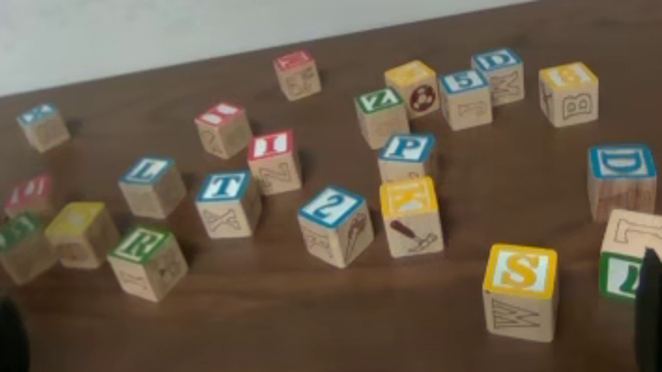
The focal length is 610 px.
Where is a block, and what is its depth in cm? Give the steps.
Pixel: (522, 266)
Endpoints: (516, 337), (525, 248)
Span in the image = √((525 − 516)² + (337 − 248)²) = 89 px
True span ≈ 4.1 cm
Depth = focal length × true span ÷ span in the image = 610 × 4.1 ÷ 89 = 28.1 cm
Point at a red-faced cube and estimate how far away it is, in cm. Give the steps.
Pixel: (273, 161)
Endpoints: (269, 136), (279, 191)
Span in the image = √((279 − 269)² + (191 − 136)²) = 56 px
True span ≈ 3.8 cm
Depth = focal length × true span ÷ span in the image = 610 × 3.8 ÷ 56 = 41.4 cm
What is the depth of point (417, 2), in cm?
60.5
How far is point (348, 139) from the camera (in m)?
0.458
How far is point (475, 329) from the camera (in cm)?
29.1
